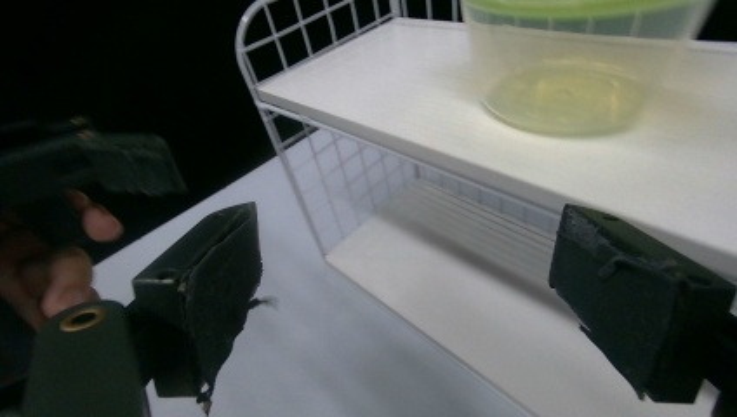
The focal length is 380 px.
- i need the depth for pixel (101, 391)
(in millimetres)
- Maybe 47 millimetres.
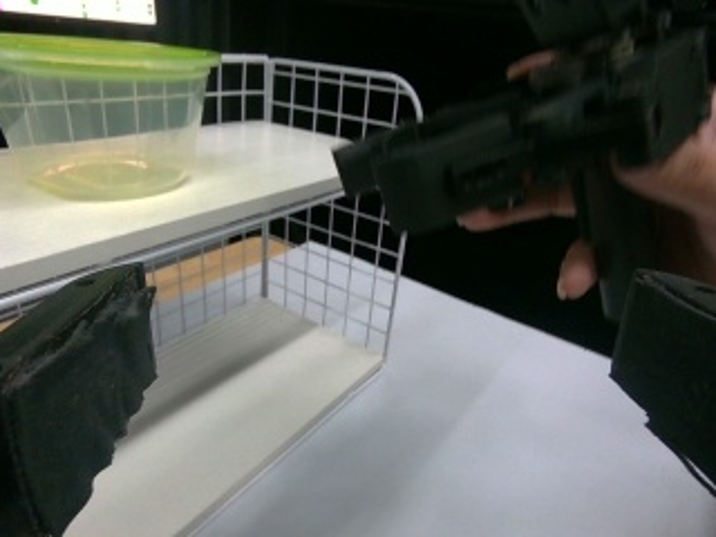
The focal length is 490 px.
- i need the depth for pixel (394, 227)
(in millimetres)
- Maybe 144 millimetres.
